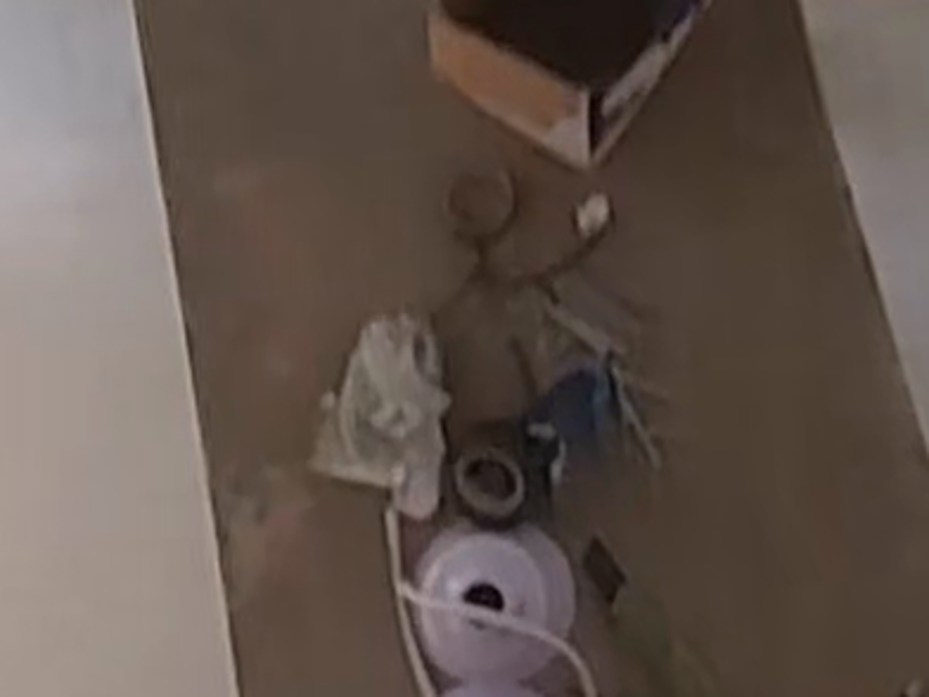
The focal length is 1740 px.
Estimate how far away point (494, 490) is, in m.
0.966
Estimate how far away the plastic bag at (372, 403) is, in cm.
98.0
